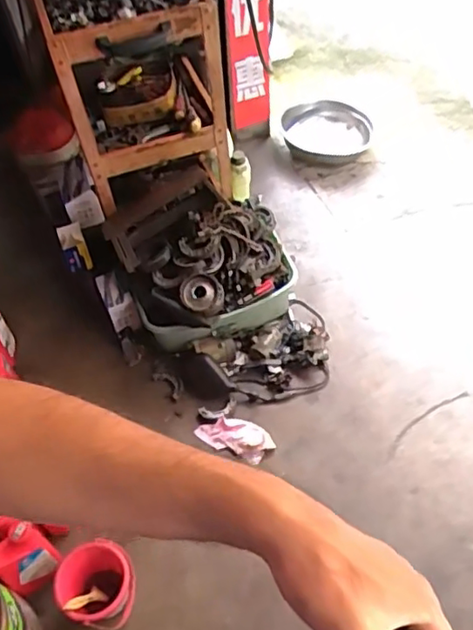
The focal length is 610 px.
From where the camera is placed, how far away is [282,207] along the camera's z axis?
2.018 meters

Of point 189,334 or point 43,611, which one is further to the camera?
point 189,334

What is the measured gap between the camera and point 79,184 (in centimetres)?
173.7

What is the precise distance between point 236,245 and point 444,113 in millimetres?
1379

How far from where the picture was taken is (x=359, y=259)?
79.93 inches

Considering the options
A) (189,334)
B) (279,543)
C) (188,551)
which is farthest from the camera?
(189,334)

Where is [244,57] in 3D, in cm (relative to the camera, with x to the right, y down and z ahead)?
(2.6, -84.5, 202.8)

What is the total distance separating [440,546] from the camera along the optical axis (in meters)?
1.392

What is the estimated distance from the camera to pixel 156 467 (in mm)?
354

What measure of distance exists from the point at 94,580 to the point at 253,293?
2.648 feet

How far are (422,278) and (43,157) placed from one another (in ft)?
4.322

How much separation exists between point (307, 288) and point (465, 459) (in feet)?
2.219

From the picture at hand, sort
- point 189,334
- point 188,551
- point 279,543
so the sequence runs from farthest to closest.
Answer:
point 189,334, point 188,551, point 279,543

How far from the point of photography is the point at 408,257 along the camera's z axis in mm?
2059

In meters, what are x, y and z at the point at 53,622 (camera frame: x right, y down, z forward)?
(-0.409, 0.689, 1.339)

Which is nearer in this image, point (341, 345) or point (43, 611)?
point (43, 611)

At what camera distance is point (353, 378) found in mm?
1669

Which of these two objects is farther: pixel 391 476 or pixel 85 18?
pixel 391 476

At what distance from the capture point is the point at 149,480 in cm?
35.0

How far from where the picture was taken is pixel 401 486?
1460 millimetres

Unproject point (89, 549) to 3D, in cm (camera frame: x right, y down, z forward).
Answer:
(-32.4, 51.7, 132.3)

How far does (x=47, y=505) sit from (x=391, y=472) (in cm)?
125.7

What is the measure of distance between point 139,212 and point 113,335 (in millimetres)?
357
